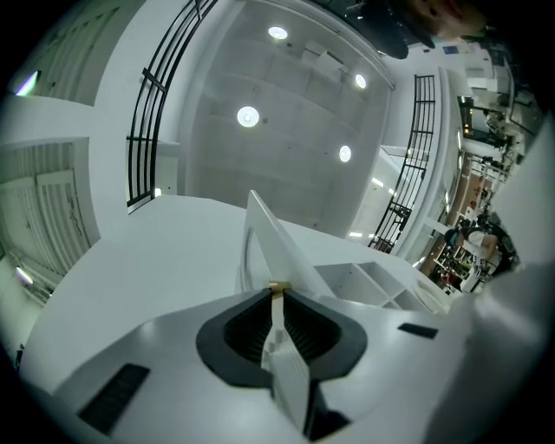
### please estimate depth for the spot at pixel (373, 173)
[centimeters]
463.8 cm

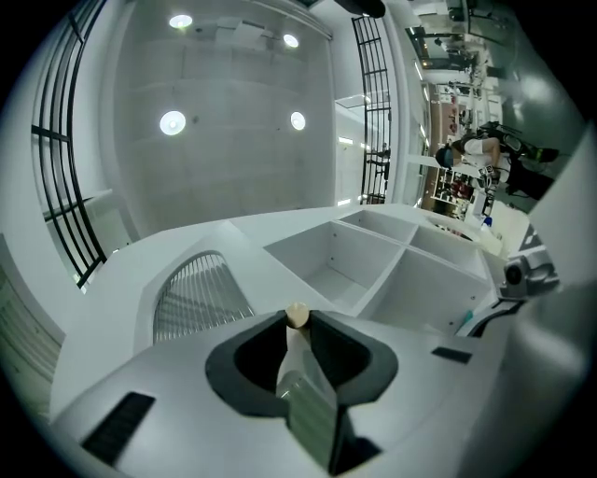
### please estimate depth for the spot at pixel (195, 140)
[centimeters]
280.4 cm

